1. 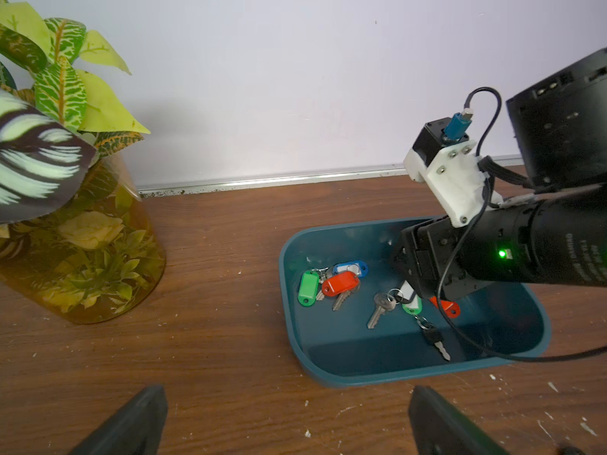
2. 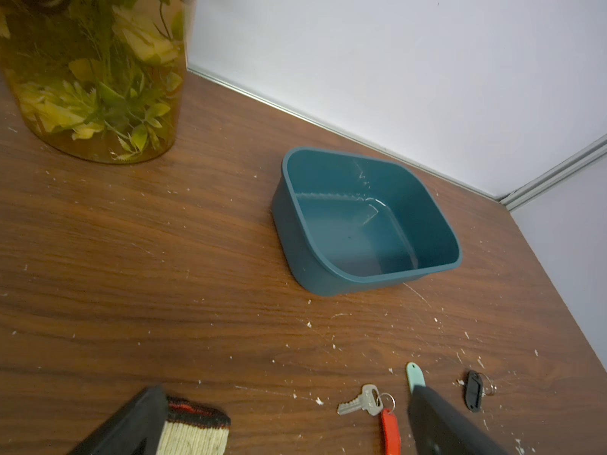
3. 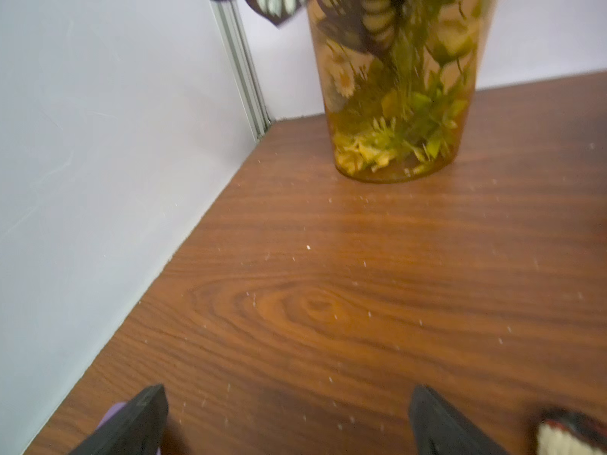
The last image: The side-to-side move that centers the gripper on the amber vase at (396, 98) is 107 millimetres to the right.
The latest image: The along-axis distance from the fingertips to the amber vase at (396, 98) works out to 208 millimetres.
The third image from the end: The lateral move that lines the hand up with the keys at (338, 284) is 73 millimetres to the right.
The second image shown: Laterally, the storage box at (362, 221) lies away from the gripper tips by 123 millimetres to the right.
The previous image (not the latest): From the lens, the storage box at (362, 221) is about 389 millimetres away.
